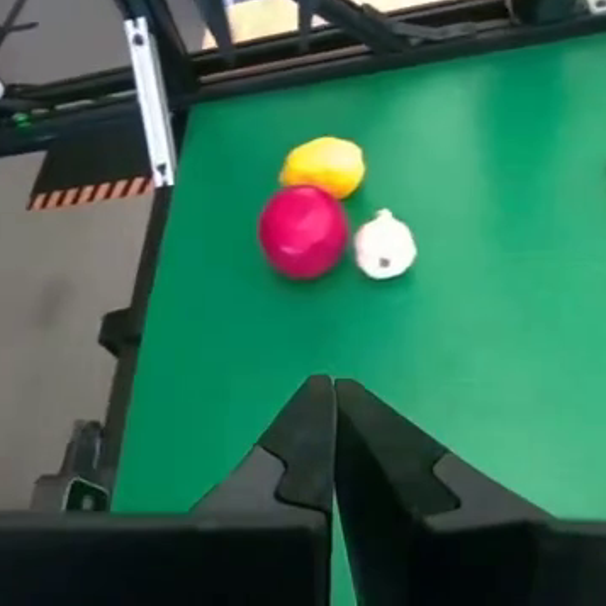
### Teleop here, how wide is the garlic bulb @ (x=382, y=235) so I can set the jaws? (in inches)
1.7

